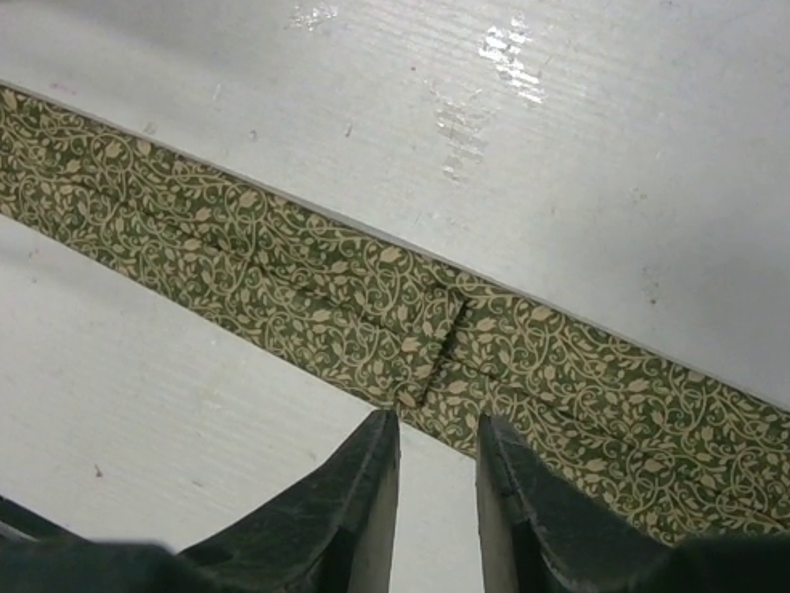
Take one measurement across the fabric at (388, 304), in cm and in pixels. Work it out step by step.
True span: about 6.2 cm
Edge pixels: (351, 392), (412, 252)
Span in pixels = sqrt((412 - 351)^2 + (392 - 252)^2) = 153 px
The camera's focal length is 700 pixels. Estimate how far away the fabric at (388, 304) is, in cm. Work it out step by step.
Depth = focal length * true span / span in pixels = 700 * 6.2 / 153 = 28.4 cm
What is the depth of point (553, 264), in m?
0.252
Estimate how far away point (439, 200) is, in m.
0.256
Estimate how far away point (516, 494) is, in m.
0.096
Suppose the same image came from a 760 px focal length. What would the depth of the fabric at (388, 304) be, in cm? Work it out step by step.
Depth = focal length * true span / span in pixels = 760 * 6.2 / 153 = 30.8 cm
